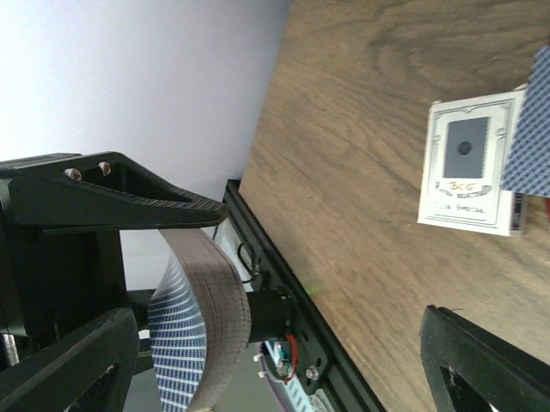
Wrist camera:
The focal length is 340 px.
Need depth of the spot at pixel x=547, y=136 from the camera.
18.7 centimetres

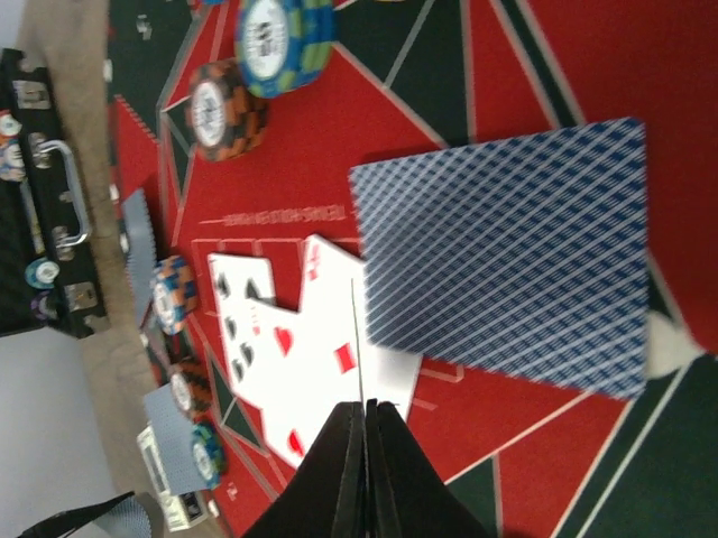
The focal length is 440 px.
Need depth of the spot at pixel x=217, y=20 from the camera.
19.6 centimetres

